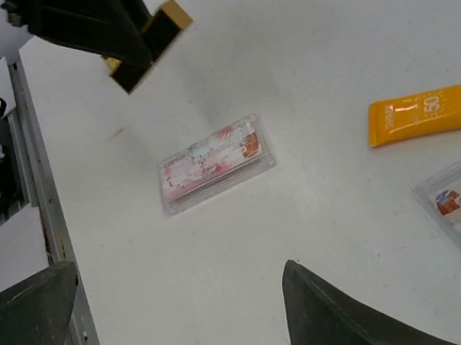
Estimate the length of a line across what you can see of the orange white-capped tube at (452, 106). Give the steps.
True size ≈ 3.3 cm
Edge pixels: (449, 86), (457, 128)
Apparent size = √((457 - 449)² + (128 - 86)²) = 43 px
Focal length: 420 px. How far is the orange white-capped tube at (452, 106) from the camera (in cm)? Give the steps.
Depth = focal length · true size / apparent size = 420 · 3.3 / 43 = 32.2 cm
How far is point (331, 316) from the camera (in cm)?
9.8
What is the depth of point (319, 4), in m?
0.448
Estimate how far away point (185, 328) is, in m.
0.358
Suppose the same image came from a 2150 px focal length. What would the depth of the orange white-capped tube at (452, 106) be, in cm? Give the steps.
Depth = focal length · true size / apparent size = 2150 · 3.3 / 43 = 165.0 cm
